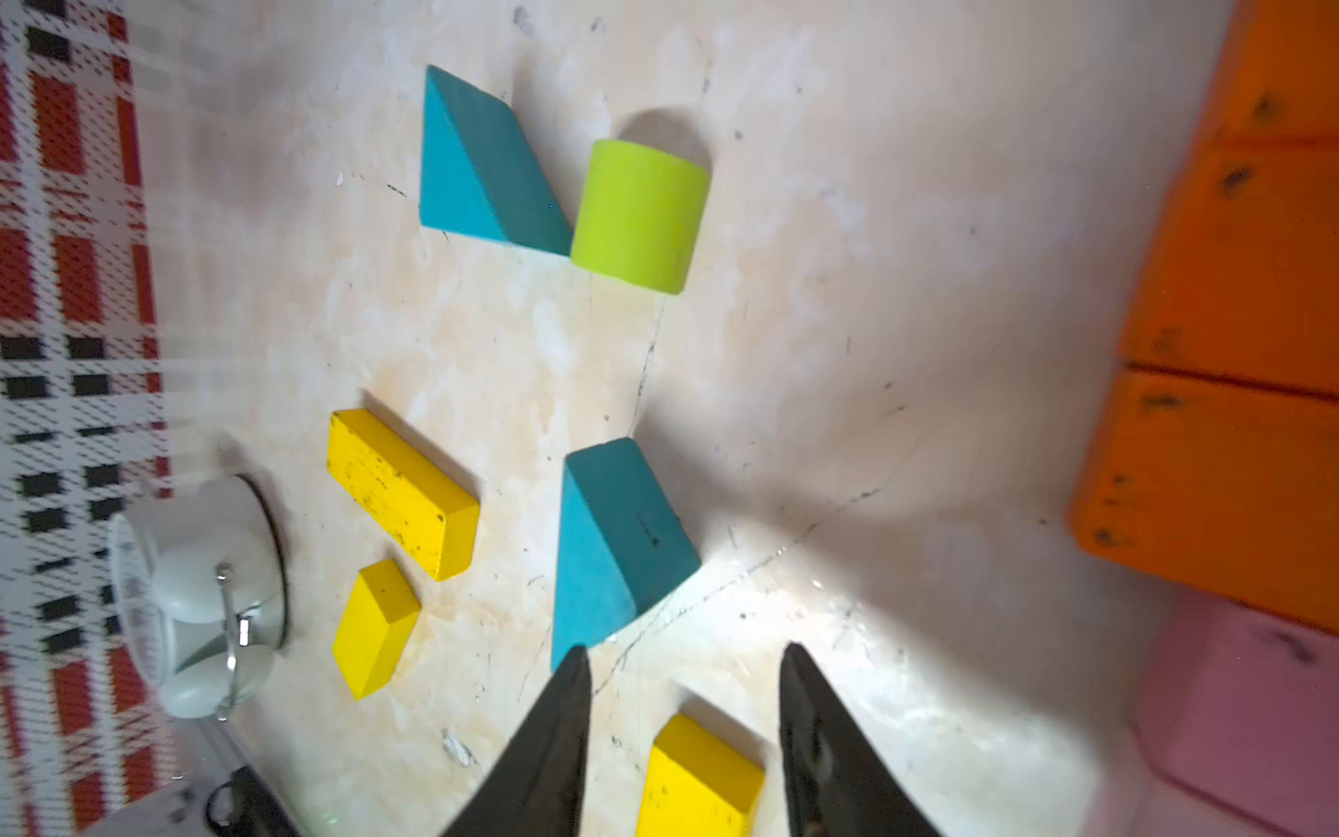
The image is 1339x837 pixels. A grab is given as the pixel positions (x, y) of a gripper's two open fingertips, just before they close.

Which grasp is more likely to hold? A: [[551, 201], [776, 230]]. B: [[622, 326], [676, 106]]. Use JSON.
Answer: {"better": "B", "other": "blocked"}

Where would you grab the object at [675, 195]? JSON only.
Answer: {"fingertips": [[629, 330], [655, 109]]}

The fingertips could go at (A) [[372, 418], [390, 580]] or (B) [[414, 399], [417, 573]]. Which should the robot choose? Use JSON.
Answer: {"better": "B", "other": "blocked"}

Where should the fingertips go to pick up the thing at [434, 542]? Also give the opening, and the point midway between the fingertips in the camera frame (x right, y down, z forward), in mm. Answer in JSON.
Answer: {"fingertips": [[382, 393], [441, 585]], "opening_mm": 82, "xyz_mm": [-113, 30, 202]}

